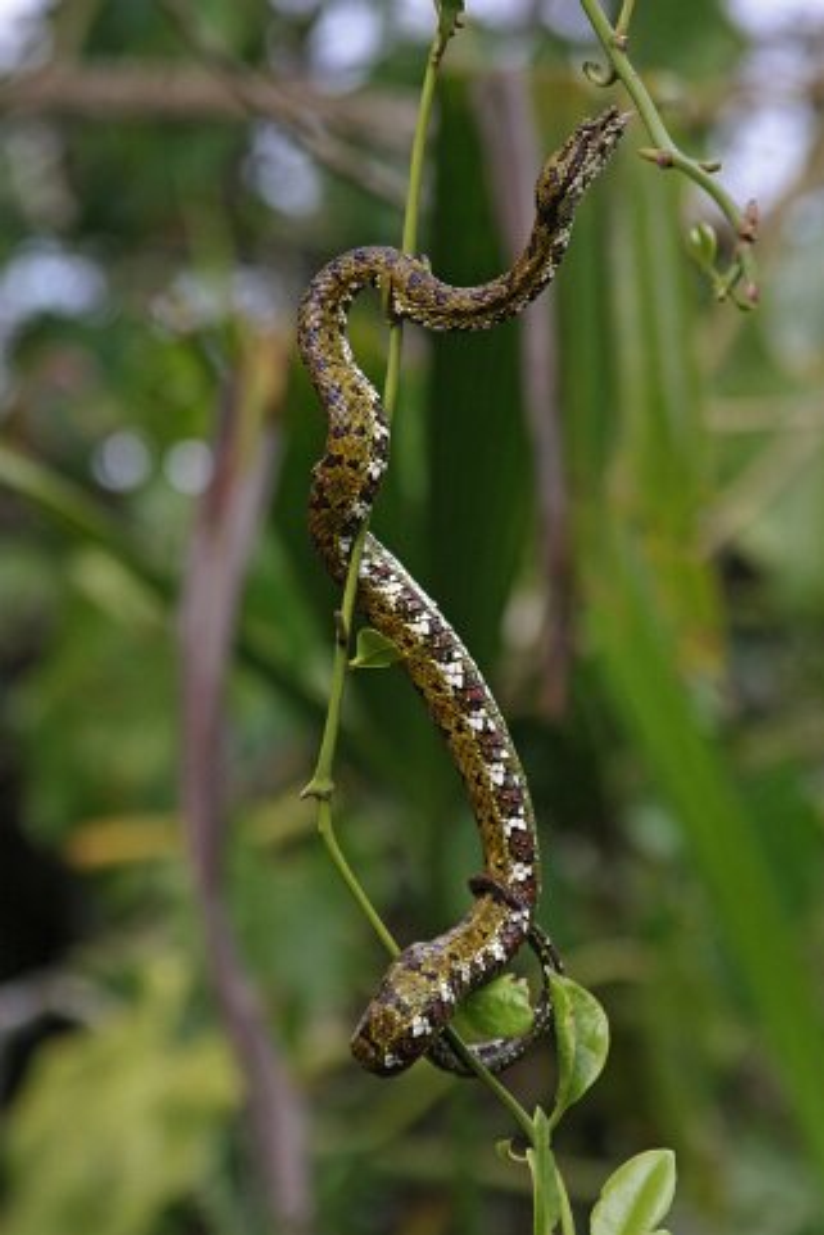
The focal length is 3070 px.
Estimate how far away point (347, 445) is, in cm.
98.2
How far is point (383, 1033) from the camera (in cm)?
94.4
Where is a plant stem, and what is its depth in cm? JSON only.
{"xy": [350, 599], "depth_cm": 96.0}
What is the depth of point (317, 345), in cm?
100.7
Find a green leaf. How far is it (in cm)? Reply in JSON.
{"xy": [576, 1043], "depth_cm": 96.0}
